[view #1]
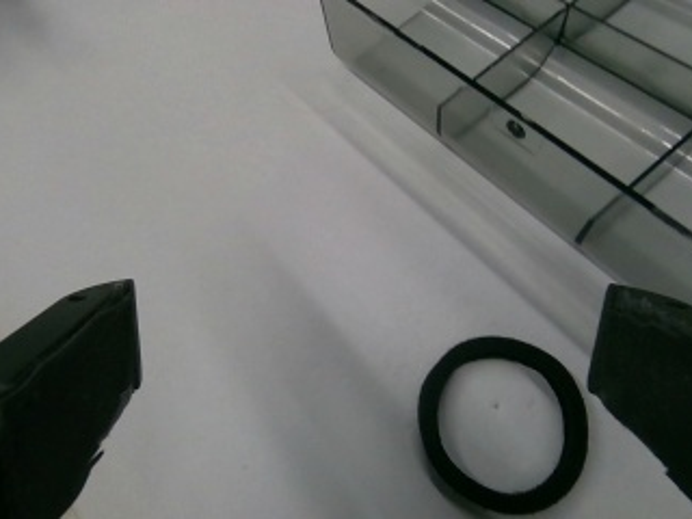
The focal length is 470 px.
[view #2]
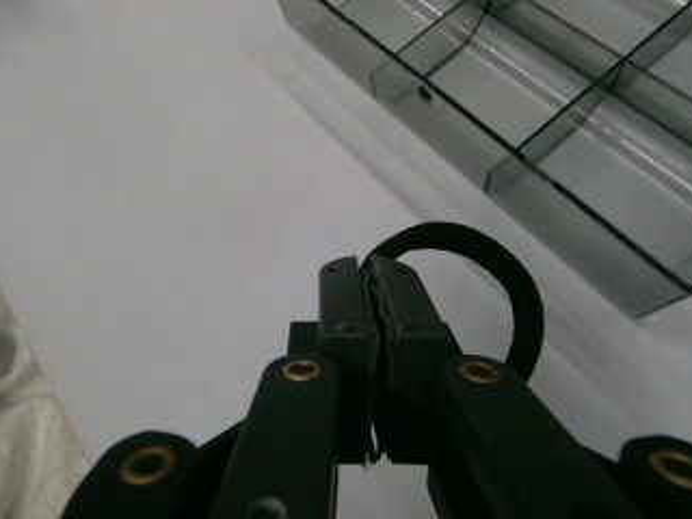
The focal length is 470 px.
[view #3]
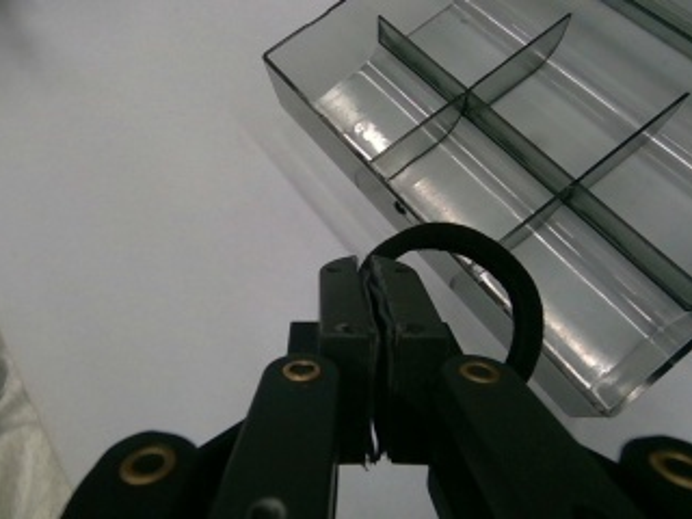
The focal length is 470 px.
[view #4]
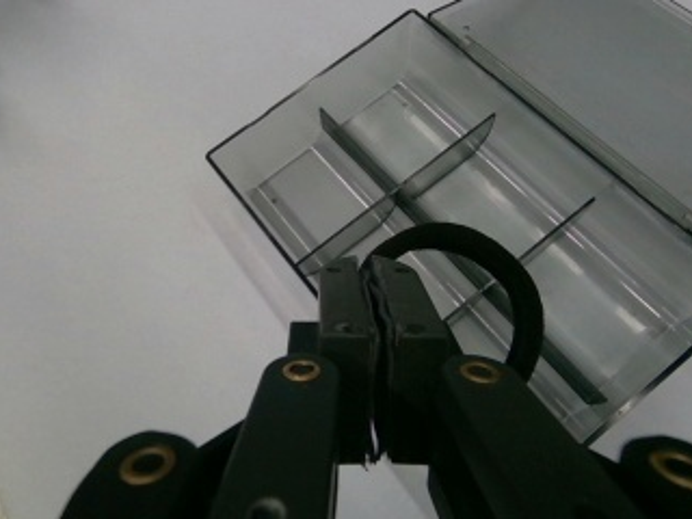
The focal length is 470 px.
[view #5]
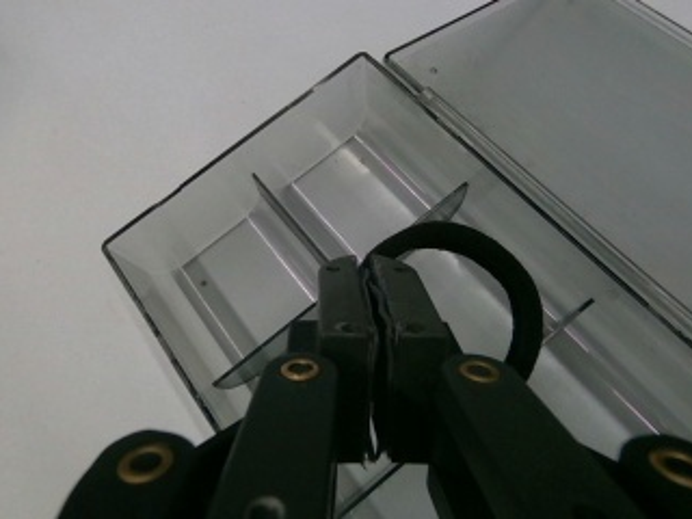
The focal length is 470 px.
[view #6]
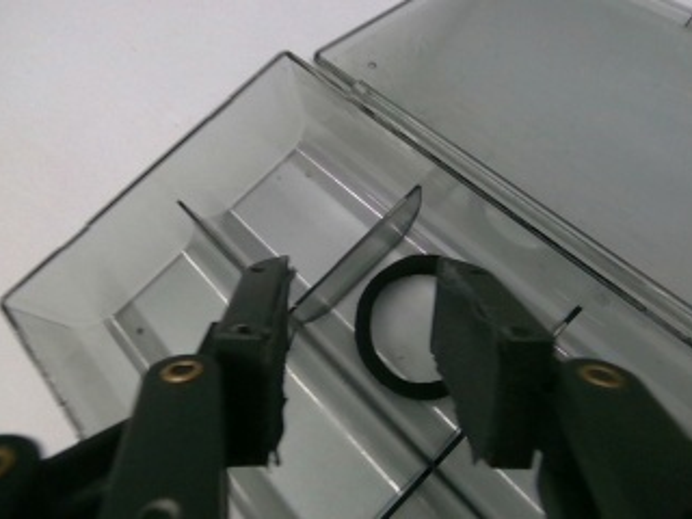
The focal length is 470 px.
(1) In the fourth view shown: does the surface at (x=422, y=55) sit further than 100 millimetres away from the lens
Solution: yes
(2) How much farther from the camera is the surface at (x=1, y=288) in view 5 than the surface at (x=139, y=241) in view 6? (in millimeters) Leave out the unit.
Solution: 52
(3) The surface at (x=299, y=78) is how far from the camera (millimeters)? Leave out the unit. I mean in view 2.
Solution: 212
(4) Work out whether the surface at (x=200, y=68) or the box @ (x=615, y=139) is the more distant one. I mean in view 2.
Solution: surface at (x=200, y=68)
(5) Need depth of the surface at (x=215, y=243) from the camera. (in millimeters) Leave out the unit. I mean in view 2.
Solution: 191
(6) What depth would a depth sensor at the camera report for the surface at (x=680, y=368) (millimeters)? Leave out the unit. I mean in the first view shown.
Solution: 74
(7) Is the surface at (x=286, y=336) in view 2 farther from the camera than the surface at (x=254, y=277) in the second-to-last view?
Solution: no
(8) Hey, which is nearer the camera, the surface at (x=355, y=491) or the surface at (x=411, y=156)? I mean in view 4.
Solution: surface at (x=355, y=491)
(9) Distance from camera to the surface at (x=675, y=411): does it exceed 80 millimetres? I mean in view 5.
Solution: yes
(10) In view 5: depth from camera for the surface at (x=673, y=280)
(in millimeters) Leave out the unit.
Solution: 180
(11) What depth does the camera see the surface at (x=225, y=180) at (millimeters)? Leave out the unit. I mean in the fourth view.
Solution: 200
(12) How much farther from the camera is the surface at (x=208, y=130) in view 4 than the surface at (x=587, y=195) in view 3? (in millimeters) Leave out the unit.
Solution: 81
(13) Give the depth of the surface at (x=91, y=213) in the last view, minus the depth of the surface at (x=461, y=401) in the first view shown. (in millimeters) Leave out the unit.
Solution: 56
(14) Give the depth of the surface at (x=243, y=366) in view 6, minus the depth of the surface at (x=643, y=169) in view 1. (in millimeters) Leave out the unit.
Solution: -91
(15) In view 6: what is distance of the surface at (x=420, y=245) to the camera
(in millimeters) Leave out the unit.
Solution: 168
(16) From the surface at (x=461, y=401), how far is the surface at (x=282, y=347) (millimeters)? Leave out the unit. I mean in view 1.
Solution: 59
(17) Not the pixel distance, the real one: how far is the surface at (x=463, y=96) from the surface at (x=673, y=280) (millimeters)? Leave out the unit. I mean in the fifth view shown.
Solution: 111
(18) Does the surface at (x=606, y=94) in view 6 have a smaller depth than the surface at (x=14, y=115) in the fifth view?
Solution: yes
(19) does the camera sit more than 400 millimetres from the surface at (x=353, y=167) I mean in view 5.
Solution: no
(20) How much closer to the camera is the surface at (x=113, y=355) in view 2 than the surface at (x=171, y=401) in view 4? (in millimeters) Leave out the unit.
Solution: 34
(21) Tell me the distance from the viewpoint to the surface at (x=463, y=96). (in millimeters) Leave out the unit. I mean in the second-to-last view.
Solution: 215
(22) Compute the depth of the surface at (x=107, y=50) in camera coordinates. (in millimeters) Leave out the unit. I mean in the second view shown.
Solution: 241
